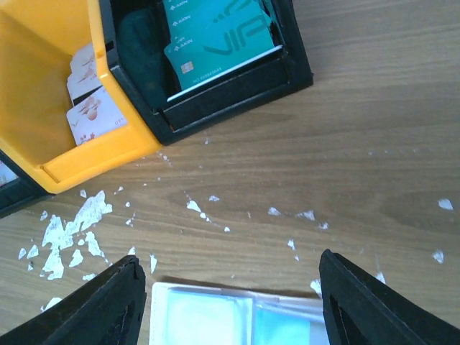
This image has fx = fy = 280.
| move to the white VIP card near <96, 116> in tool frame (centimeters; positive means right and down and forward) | -13.1, -0.1, 19.6 |
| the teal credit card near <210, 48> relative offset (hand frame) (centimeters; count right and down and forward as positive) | -1.8, -6.2, 19.0 |
